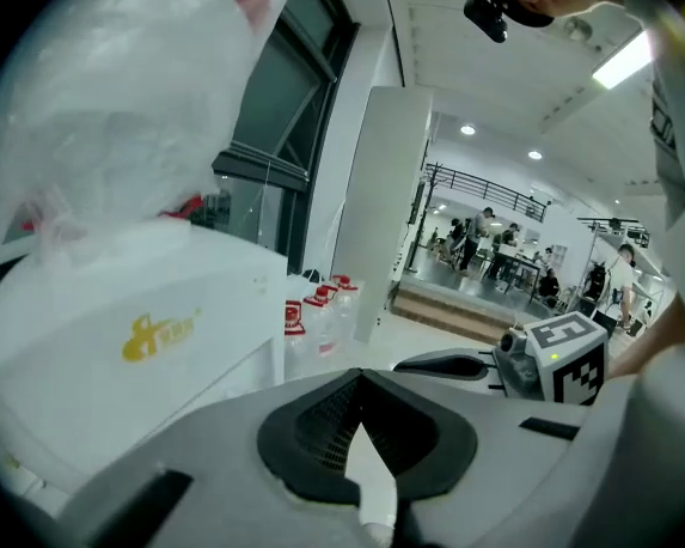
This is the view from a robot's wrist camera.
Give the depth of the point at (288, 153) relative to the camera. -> Roughly 1159mm.
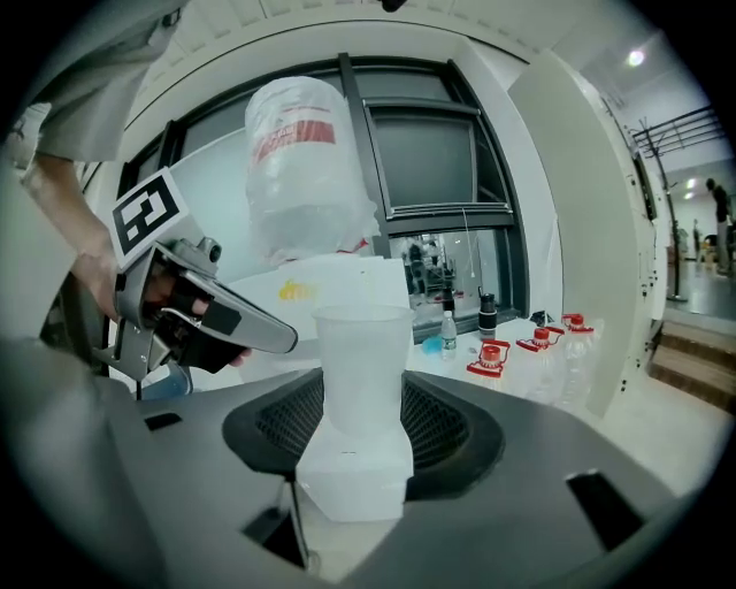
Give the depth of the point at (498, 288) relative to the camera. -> Roughly 1122mm.
